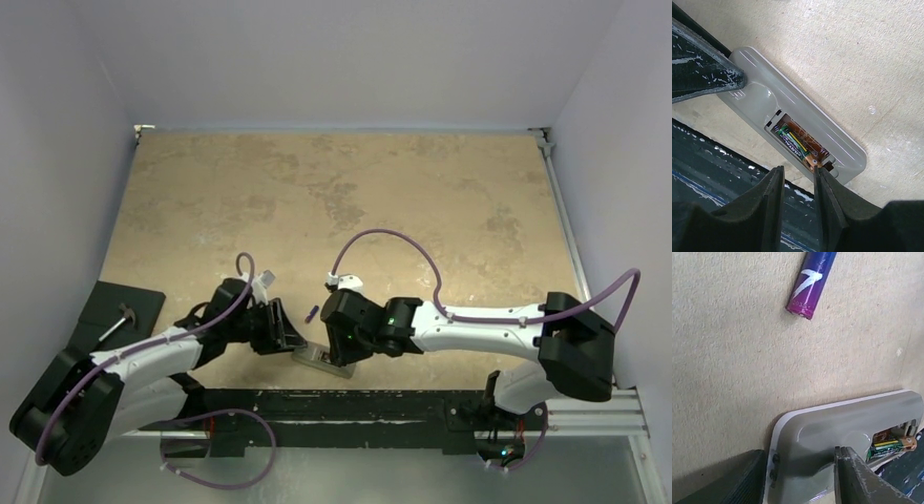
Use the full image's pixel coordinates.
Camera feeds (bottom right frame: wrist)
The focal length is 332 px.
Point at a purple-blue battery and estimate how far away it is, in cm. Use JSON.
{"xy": [819, 264], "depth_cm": 12.2}
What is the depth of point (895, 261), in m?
0.17
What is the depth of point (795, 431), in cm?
14.1
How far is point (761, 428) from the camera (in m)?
0.14
